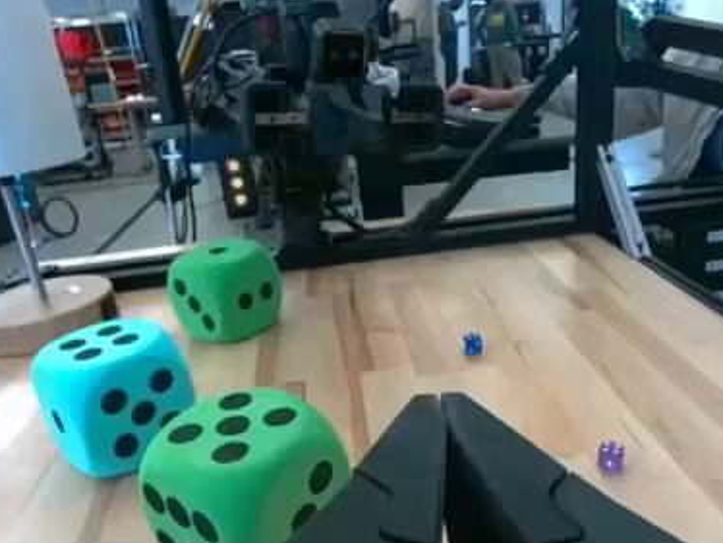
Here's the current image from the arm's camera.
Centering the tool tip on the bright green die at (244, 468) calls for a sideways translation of 0.072 metres left.
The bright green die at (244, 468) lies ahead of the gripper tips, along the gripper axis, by 0.137 metres.
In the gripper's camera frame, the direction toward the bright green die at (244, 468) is down.
